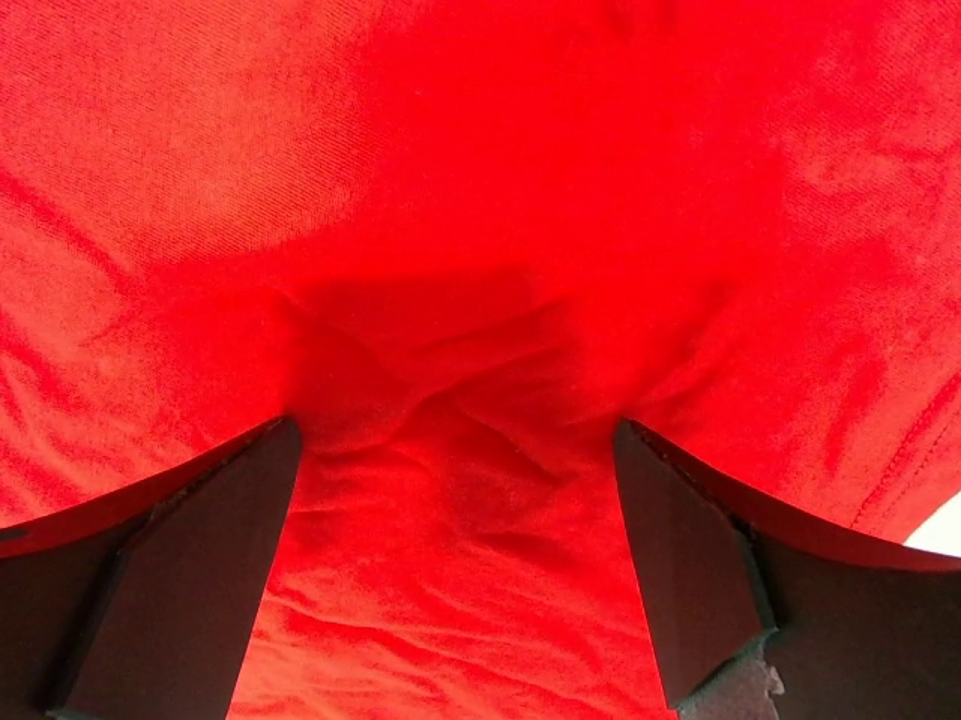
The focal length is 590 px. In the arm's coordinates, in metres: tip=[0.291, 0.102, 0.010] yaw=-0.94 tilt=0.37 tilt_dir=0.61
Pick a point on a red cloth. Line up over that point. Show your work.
Red cloth: at (448, 231)
Where the gripper would land: (456, 434)
Offset right in the image ≈ -0.001 m
Offset up in the image ≈ 0.053 m
Image right, in the arm's axes = (cos(yaw), sin(yaw)) = (cos(-0.94), sin(-0.94)) = (0.590, -0.808)
Image up, in the arm's axes = (-sin(yaw), cos(yaw)) = (0.808, 0.590)
Move = offset right × image right + offset up × image up = -0.001 × (0.590, -0.808) + 0.053 × (0.808, 0.590) = (0.042, 0.032) m
New position = tip + move = (0.291, 0.102) + (0.042, 0.032) = (0.333, 0.134) m
Length of the move = √(0.042² + 0.032²) = 0.053 m
Lined up before the move (within 0.02 m)? 0.053 ≥ 0.02, so no
